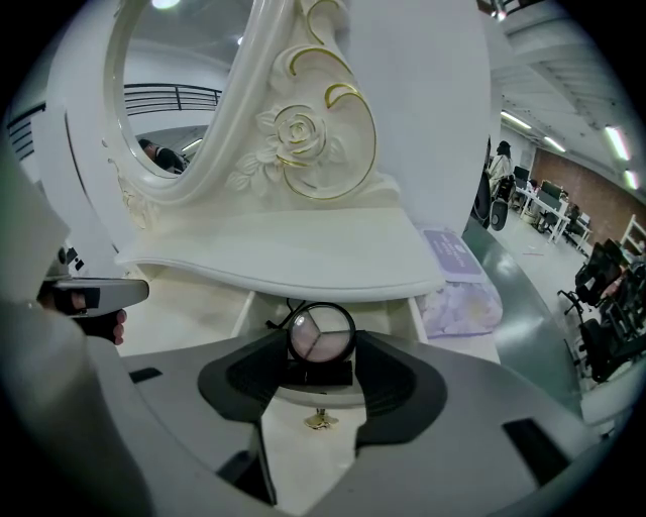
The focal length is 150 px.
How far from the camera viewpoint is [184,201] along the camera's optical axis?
212 mm

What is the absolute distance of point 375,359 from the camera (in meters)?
0.068

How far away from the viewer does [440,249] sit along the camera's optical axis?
149 millimetres

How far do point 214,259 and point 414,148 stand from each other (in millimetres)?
272

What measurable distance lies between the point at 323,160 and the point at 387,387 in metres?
0.201

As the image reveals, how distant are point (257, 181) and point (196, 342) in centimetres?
24.5

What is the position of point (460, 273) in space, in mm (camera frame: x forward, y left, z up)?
(122, -141, -16)

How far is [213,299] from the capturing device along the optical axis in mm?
221

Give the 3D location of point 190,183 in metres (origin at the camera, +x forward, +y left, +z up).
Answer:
(0.185, 0.210, 0.118)

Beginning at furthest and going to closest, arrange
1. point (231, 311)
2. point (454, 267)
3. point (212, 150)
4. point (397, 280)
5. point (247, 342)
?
point (231, 311), point (212, 150), point (454, 267), point (397, 280), point (247, 342)

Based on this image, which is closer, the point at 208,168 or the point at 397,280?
the point at 397,280

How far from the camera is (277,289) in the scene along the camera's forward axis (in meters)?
0.113

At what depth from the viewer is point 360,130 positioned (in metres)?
0.129

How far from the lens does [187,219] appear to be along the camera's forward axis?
0.254 meters

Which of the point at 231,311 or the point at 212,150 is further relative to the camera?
the point at 231,311

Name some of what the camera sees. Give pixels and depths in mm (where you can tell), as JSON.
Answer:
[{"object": "purple patterned pouch", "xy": [458, 279], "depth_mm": 119}, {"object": "open drawer", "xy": [242, 313], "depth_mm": 114}, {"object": "round compact", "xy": [321, 333], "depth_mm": 99}, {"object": "gold knob", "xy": [321, 419]}]

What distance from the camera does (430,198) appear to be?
18.7 cm

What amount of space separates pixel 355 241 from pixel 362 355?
0.096m
